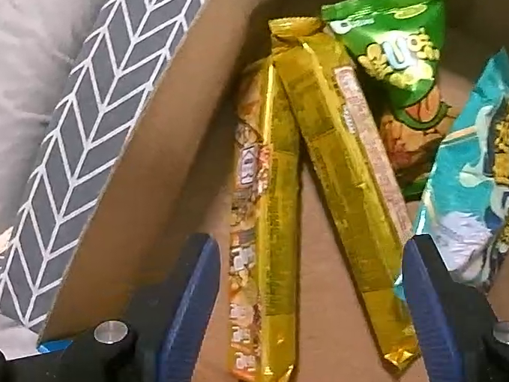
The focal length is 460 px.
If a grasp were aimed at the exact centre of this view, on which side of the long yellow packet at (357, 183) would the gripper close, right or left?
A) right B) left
B)
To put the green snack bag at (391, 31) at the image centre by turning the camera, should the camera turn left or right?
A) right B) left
A)
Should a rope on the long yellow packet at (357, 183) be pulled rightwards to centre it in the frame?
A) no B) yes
A)
